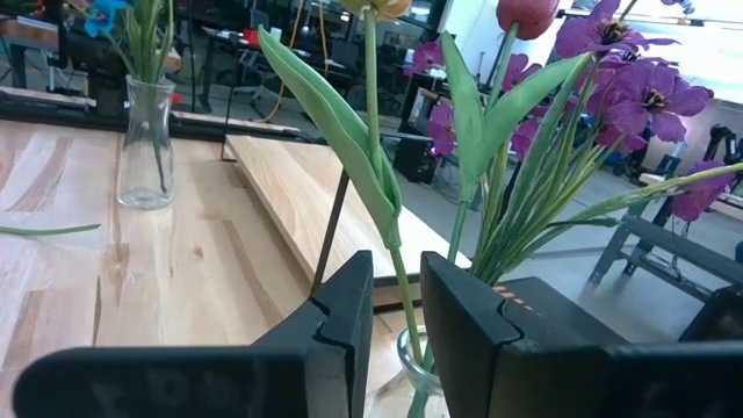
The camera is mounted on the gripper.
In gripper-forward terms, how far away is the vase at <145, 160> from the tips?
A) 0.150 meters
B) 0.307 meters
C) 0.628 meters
B
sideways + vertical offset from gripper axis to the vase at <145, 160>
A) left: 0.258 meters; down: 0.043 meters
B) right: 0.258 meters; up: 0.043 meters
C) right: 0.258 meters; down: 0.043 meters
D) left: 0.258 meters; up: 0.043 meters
A
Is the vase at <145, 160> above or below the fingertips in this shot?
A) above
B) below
A
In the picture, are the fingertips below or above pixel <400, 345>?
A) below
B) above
B
